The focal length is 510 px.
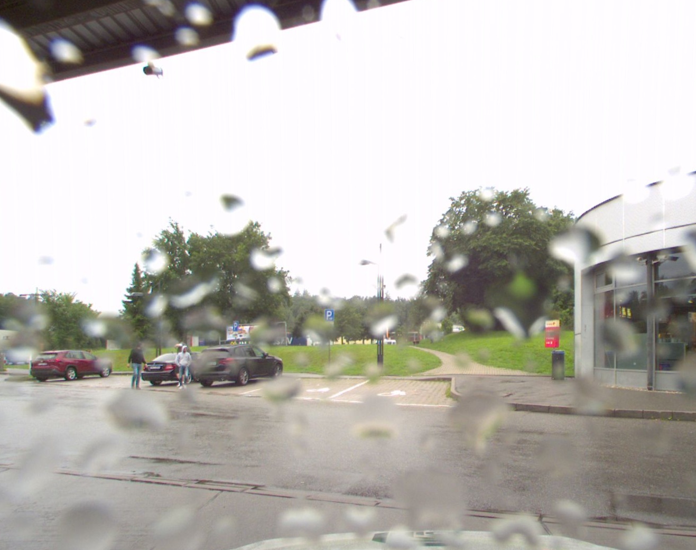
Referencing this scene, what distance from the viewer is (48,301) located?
7502cm

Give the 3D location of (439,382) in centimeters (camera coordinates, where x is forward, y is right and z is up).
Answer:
(1770, 331, -379)

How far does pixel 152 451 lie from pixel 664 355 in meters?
12.7

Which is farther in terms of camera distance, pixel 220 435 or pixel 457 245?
pixel 457 245

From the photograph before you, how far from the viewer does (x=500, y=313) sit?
4905 cm

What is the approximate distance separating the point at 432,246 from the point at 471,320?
12256 mm

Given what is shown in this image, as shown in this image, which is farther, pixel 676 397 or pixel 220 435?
pixel 676 397

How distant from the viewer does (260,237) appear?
53367mm

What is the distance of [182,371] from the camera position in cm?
2048

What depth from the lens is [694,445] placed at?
6571mm

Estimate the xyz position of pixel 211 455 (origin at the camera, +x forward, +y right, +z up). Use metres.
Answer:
(7.19, -1.89, -2.49)

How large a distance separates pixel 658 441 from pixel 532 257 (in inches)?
1806

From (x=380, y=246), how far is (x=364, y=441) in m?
16.7

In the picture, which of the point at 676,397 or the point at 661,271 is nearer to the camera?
the point at 676,397

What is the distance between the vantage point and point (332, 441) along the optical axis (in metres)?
7.68

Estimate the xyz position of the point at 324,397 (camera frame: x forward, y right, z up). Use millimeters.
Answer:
(15208, -679, -3611)

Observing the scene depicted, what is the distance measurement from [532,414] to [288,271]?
4804cm

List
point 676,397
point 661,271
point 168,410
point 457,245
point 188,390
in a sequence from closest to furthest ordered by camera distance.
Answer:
point 676,397 < point 661,271 < point 188,390 < point 168,410 < point 457,245

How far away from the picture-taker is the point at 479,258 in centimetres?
4745

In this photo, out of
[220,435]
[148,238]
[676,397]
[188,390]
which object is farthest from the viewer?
[148,238]

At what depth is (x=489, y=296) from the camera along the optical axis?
45.2 meters

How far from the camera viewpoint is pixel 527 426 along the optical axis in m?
8.41

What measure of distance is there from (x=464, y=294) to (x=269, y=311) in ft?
74.0
